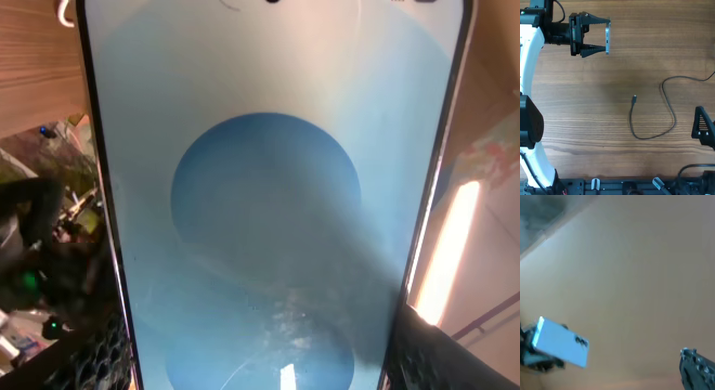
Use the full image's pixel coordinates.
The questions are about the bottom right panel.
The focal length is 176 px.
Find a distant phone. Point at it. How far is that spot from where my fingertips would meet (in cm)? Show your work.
Where the fingertips would meet: at (596, 356), depth ≈ 9.5 cm
Distant phone: at (560, 342), depth ≈ 39.7 cm
Forward = object depth − fingertip depth = 39.7 − 9.5 = 30.2 cm
Right of the fingertips ≈ -8.1 cm
Down from the fingertips ≈ 8.0 cm
Total distance = √(forward² + right² + down²) = √(30.2² + (-8.1)² + 8.0²) = 32.3 cm
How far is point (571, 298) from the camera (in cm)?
83.6
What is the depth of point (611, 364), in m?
0.783
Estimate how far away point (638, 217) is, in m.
0.612
